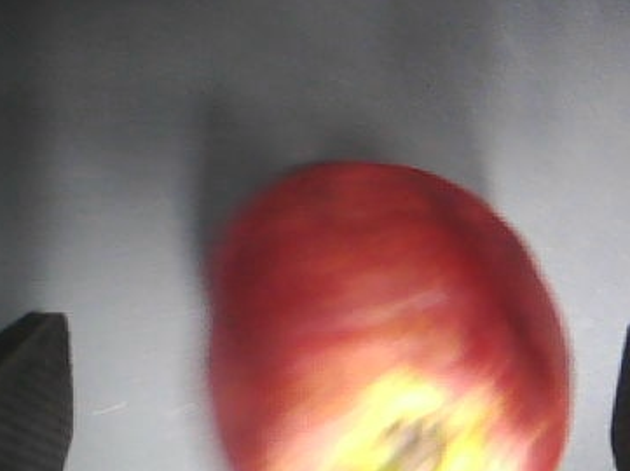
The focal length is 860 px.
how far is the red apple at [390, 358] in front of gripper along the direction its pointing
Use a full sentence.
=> Moving straight along its axis, the tool tip reaches the level of the red apple at [390, 358] after 1.4 cm.
